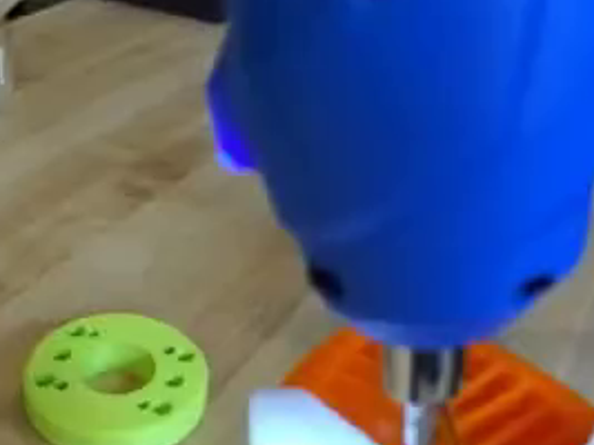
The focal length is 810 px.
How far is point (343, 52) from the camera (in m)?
0.087
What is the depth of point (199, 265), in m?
0.509
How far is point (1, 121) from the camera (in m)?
0.658
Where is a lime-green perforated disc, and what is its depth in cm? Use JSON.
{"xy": [116, 370], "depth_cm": 41.4}
